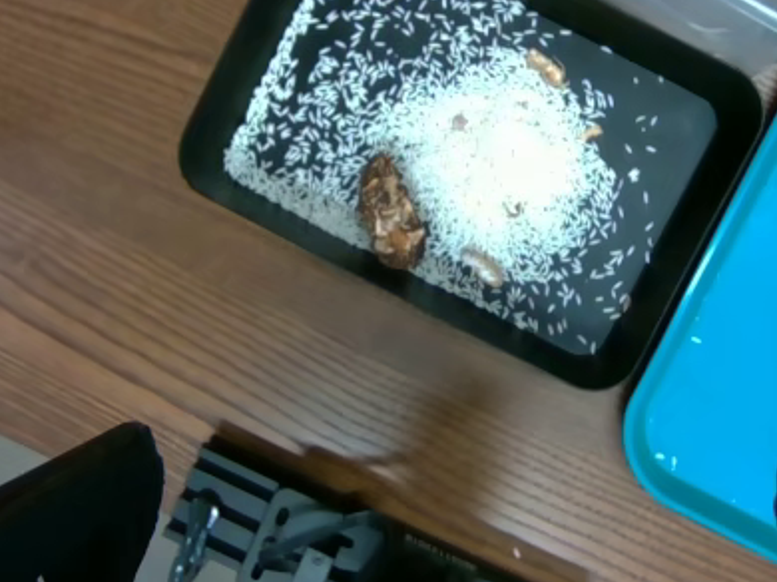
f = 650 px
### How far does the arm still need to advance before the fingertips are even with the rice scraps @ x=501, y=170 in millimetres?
282

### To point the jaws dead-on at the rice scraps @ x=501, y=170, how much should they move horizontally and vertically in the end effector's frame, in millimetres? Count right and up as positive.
[+17, -61]

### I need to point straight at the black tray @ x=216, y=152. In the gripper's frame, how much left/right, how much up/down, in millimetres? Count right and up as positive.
[-149, -52]

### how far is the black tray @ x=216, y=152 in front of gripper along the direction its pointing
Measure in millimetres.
287

